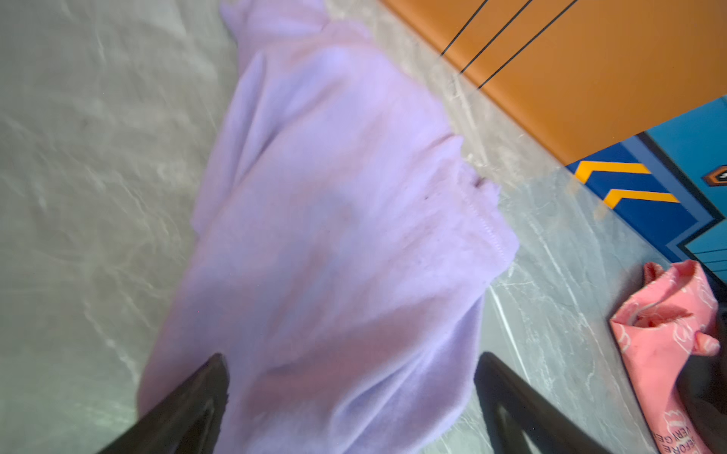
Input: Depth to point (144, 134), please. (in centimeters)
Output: The depth is 16.0 cm.
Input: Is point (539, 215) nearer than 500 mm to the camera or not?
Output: Yes
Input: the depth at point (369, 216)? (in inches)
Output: Roughly 6.2 in from the viewpoint.
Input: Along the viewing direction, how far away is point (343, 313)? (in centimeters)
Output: The depth is 14.0 cm.
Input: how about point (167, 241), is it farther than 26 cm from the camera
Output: No
